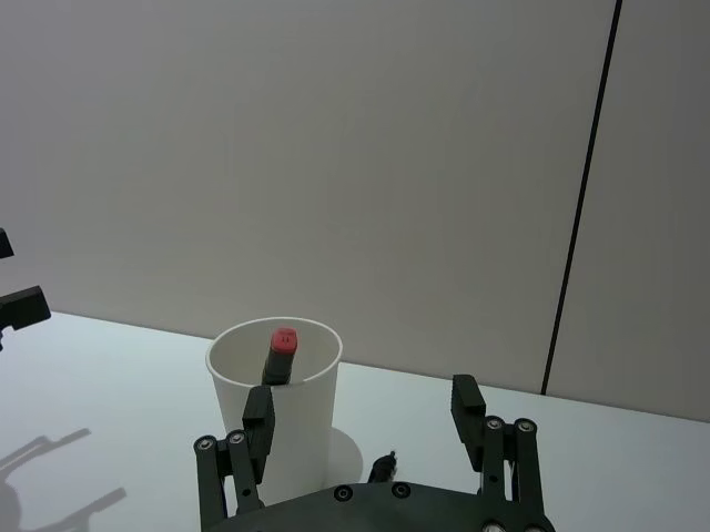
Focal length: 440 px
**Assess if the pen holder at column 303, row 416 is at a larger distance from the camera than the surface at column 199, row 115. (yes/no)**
no

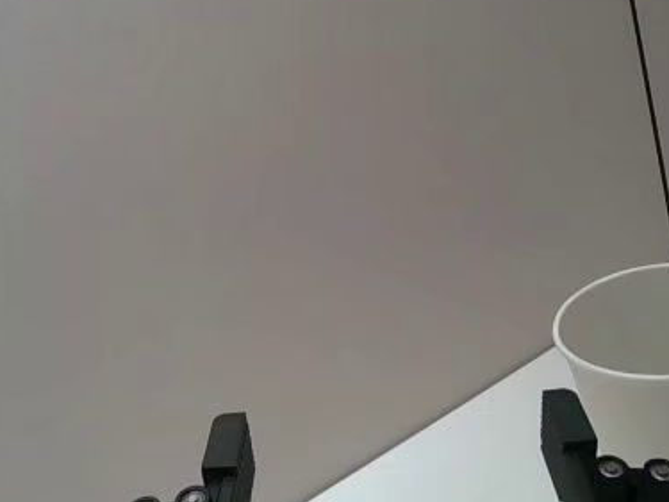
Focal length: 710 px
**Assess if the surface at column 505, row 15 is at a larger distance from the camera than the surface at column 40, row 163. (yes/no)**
yes

